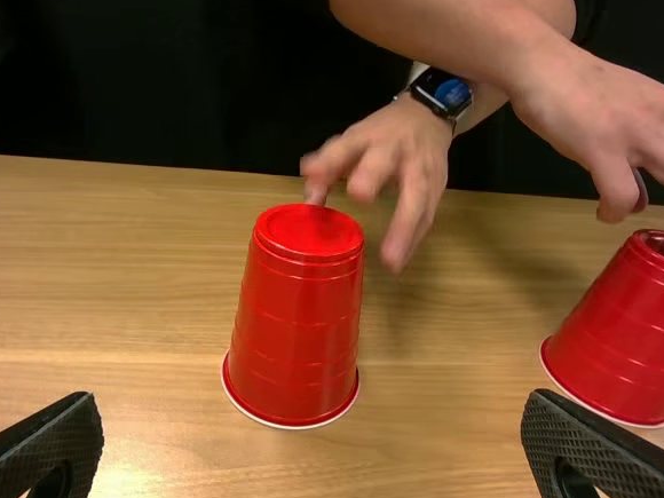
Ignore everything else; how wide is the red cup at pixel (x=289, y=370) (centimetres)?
Just about 7 centimetres.
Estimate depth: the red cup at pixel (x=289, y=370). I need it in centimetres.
Roughly 26 centimetres.
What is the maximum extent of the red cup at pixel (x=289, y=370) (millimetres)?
About 135 millimetres, I think.
